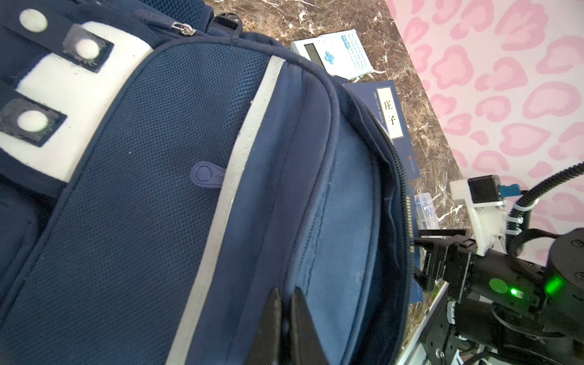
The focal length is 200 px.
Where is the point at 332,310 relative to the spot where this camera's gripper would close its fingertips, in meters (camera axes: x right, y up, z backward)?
(0.024, -0.011, -0.008)

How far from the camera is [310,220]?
89mm

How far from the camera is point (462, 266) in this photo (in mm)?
245

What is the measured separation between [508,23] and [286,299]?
66.9 cm

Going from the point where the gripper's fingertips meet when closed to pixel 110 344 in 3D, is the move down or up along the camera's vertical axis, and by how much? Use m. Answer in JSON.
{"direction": "down", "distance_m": 0.026}

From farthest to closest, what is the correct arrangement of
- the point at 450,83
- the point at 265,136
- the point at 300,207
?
the point at 450,83, the point at 265,136, the point at 300,207

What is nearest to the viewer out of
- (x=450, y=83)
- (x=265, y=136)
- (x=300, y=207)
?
(x=300, y=207)

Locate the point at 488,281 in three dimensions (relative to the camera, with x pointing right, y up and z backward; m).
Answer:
(0.242, -0.112, -0.243)

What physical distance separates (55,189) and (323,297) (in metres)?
0.160

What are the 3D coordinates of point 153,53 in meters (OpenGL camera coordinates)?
(-0.085, 0.078, -0.131)

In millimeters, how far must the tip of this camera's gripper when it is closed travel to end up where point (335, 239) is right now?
37

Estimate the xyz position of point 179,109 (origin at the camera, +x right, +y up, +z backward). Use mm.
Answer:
(-66, 42, -127)

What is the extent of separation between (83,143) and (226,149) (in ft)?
0.286

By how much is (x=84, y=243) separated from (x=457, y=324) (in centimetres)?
52.4

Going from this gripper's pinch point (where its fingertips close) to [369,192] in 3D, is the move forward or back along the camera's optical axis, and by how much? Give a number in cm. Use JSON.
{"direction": "forward", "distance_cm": 2.6}

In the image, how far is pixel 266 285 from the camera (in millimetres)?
94

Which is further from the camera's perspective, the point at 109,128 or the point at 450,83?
the point at 450,83

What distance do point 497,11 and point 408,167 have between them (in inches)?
14.61

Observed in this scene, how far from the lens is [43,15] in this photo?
122 millimetres

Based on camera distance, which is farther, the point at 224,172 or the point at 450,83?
the point at 450,83

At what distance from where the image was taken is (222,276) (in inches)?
4.14

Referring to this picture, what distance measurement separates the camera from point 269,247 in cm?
10.1

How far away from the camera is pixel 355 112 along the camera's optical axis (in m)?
0.123

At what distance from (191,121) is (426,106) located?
1.859 ft

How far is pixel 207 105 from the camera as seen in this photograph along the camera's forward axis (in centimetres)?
12.9

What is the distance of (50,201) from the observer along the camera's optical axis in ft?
0.392
